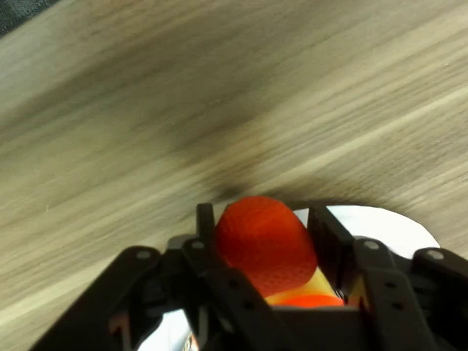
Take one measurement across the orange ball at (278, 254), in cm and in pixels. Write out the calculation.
Physical size ~ 4.7 cm
Edge pixels: (226, 206), (307, 281)
Apparent size = sqrt((307 - 226)**2 + (281 - 206)**2) = 110 px
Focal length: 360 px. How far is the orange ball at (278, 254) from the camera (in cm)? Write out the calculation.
Distance = focal length * physical size / apparent size = 360 * 4.7 / 110 = 15.4 cm
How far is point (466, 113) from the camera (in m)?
0.20
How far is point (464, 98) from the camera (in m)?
0.19
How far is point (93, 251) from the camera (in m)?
0.21
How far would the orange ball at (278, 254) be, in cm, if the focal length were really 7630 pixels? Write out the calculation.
Distance = focal length * physical size / apparent size = 7630 * 4.7 / 110 = 326.0 cm
